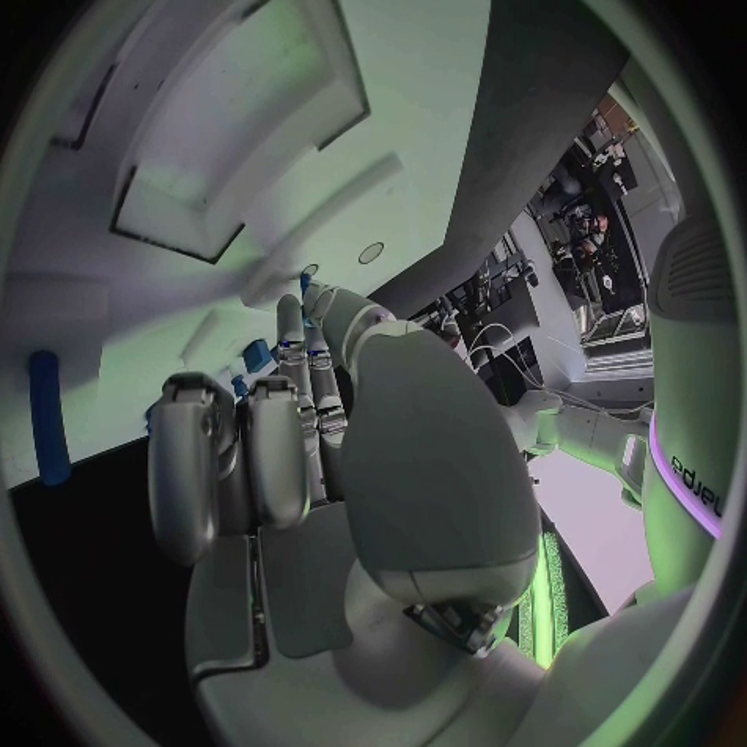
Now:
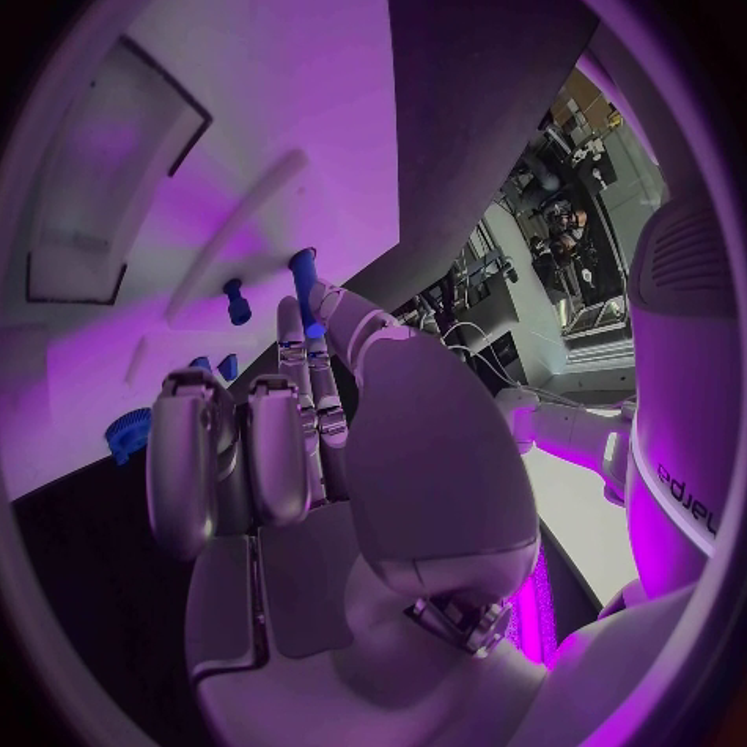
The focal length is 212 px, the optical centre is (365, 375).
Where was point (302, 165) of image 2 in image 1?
[396, 169]
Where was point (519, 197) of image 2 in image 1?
[541, 200]
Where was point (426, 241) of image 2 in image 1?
[463, 244]
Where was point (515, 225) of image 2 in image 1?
[535, 229]
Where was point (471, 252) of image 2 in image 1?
[492, 255]
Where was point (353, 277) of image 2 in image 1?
[398, 274]
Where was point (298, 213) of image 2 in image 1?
[379, 209]
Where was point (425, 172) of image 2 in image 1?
[476, 182]
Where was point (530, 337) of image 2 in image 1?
[549, 343]
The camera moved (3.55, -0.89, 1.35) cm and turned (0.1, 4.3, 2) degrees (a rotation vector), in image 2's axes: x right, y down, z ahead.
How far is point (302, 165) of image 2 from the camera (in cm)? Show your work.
In image 1: (396, 169)
Lens distortion: too large to triangulate
Depth ≈ 8.2 cm
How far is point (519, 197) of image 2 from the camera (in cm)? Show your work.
In image 1: (541, 200)
Lens distortion: too large to triangulate
Depth ≈ 168.1 cm
